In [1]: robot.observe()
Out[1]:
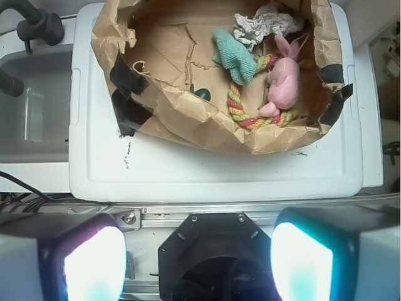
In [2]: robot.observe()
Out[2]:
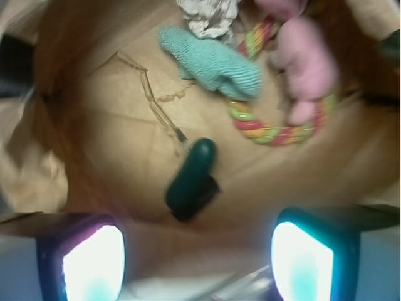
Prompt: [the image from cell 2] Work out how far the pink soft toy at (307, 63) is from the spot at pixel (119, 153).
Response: The distance is about 15cm.

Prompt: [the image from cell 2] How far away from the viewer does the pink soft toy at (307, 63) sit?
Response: Close to 13cm.

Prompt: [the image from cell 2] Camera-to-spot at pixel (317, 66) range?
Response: I'd say 13cm.

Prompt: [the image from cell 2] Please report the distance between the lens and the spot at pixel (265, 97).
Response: 16cm, roughly.

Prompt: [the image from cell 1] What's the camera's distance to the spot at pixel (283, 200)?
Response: The spot at pixel (283, 200) sits about 26cm away.

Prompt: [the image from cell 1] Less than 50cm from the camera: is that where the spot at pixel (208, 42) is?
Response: Yes

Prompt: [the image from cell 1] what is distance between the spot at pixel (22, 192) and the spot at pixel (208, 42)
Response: I'd say 32cm.

